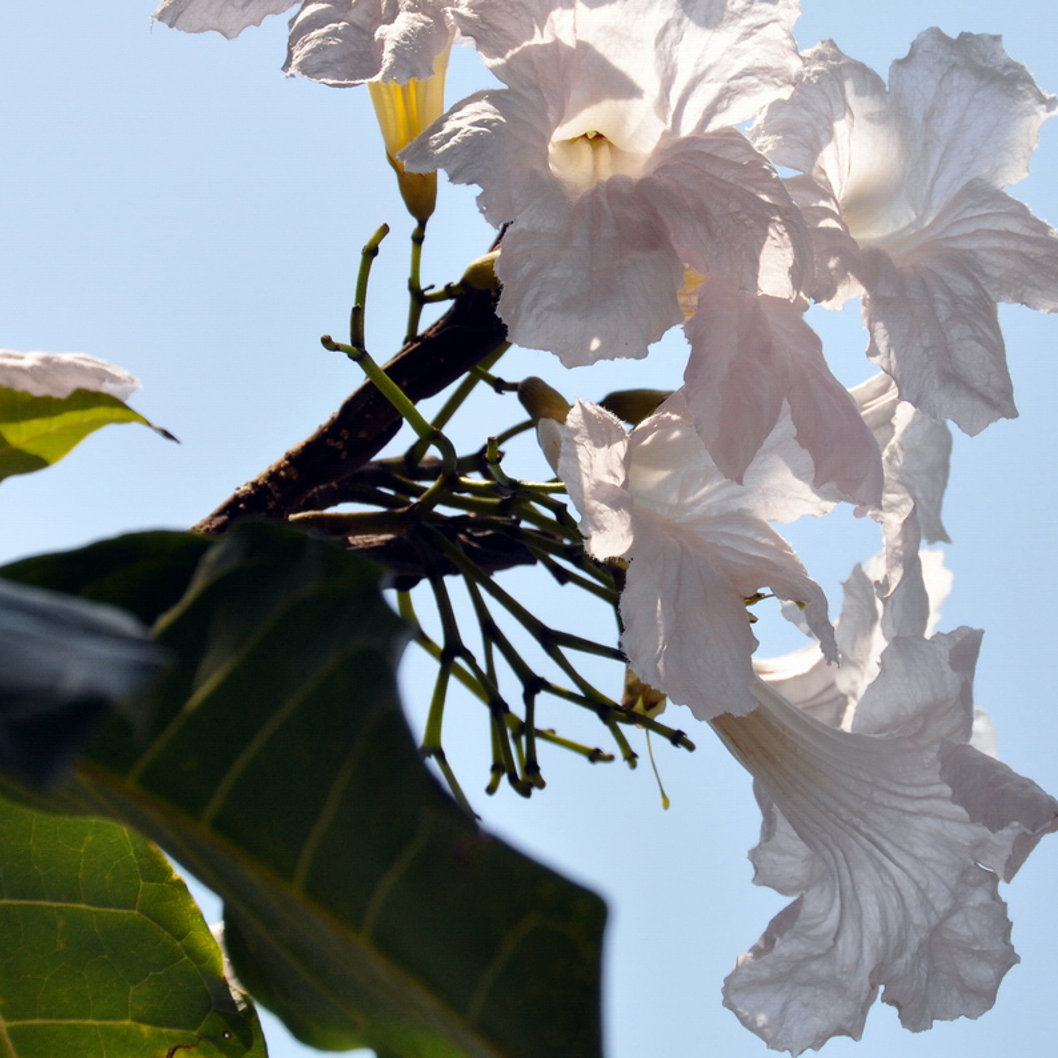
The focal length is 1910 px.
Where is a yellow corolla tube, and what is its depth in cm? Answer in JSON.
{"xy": [408, 127], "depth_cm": 39.3}
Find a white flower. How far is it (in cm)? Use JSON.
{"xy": [650, 191], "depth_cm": 33.1}
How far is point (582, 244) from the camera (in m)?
0.324
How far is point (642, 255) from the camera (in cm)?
32.6
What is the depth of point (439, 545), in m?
0.382
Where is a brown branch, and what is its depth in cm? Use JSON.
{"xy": [369, 415], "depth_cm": 37.5}
